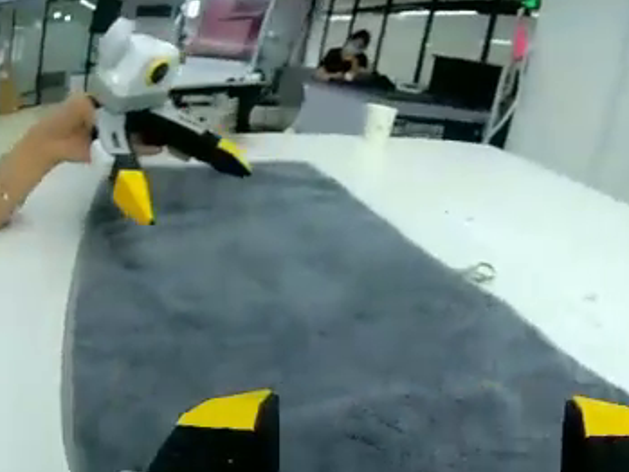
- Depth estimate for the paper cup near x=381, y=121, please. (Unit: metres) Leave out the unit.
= 0.839
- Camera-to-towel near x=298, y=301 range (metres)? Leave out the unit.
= 0.286
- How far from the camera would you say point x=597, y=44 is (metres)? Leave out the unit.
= 1.767
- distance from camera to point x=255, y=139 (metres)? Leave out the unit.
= 0.777
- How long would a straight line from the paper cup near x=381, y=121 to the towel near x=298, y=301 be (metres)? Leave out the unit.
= 0.655
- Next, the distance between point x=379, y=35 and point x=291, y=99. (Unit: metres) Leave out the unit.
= 1.828
